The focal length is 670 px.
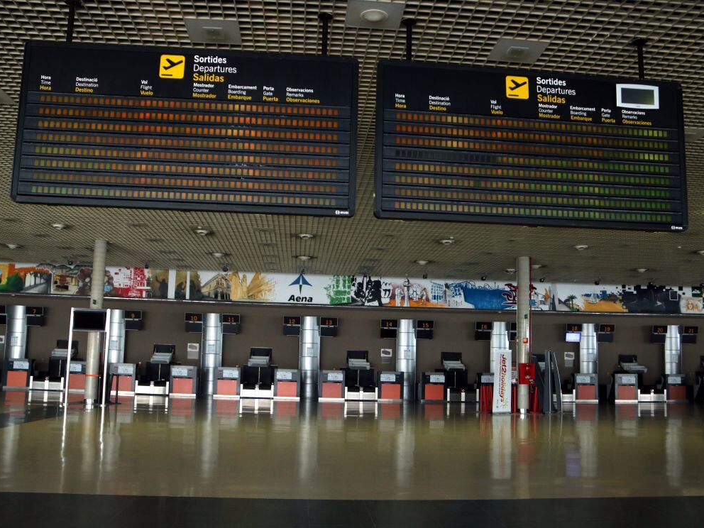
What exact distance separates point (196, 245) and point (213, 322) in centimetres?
579

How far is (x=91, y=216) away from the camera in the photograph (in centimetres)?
1284

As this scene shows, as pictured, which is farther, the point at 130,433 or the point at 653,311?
the point at 653,311

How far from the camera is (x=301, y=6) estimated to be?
189 inches

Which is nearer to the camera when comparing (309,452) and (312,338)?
(309,452)

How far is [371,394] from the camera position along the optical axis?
2100 cm

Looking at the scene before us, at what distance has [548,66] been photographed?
5775 millimetres

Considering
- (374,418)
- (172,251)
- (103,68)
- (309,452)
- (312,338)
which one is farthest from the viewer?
(312,338)

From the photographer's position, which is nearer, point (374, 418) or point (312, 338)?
point (374, 418)

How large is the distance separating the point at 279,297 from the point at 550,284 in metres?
9.07

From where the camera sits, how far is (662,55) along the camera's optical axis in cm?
546

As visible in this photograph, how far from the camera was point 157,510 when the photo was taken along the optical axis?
520 centimetres

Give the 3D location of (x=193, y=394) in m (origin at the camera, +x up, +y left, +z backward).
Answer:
(-3.94, 4.77, -20.04)

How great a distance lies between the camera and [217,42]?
17.4 ft

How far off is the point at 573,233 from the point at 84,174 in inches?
423

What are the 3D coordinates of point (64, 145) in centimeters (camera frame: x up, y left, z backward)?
(84, 204, -472)

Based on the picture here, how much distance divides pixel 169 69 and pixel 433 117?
192 centimetres

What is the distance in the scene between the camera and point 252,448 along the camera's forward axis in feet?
29.0

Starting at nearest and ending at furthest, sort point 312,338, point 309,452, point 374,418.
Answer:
1. point 309,452
2. point 374,418
3. point 312,338

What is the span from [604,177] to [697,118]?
9.23 feet

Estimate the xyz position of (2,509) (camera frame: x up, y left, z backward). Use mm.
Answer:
(-1881, 2674, -5095)

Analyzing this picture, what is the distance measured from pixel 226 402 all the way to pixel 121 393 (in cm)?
364

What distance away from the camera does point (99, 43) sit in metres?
4.69
